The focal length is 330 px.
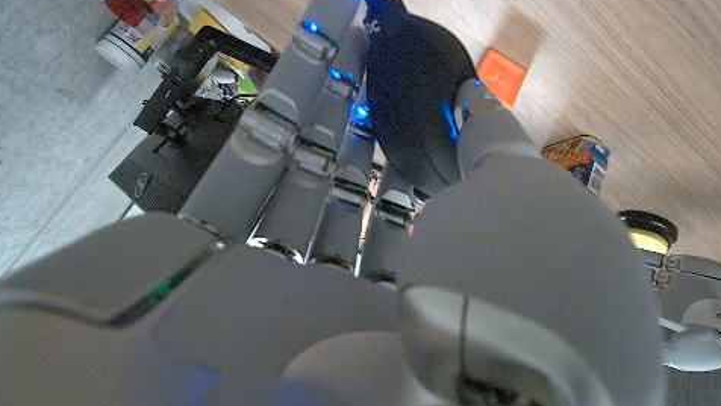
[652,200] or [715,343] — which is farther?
[652,200]

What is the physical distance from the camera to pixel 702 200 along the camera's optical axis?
1.327 ft

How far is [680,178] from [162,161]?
44.01 inches

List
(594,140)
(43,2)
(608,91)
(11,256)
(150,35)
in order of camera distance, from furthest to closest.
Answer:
(11,256) → (150,35) → (43,2) → (594,140) → (608,91)

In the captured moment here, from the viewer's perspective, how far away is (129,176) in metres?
1.04

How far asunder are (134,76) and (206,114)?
1.209ft

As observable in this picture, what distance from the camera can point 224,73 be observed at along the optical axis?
1.17 m

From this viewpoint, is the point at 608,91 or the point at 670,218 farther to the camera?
the point at 670,218

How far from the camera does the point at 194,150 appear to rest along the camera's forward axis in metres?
0.99

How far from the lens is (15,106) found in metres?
0.90

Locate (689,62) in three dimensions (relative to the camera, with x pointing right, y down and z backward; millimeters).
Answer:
(308, -121, -277)

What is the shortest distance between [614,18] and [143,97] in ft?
5.06

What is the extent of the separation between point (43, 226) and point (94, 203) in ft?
0.83

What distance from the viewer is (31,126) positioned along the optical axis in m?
0.98

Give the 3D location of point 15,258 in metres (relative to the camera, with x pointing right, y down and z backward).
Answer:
(-1.220, 0.177, -1.349)

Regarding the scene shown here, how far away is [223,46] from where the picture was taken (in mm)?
747

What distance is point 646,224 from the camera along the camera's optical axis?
48.0 cm

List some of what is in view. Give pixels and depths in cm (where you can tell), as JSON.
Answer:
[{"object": "black pipette", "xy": [409, 73]}, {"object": "orange block", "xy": [506, 74], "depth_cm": 38.6}]
